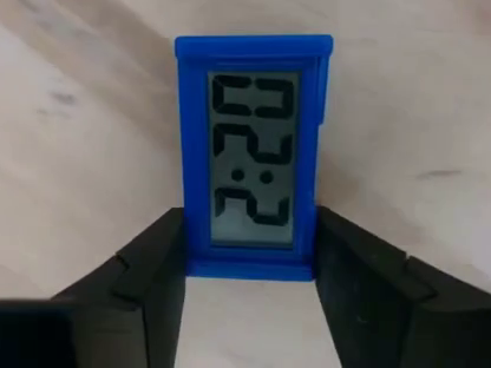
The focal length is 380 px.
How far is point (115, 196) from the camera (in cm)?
11.6
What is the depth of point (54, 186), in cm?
11.7
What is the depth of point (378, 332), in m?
0.068
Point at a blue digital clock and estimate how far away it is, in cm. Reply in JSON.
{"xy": [253, 78], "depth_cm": 8.6}
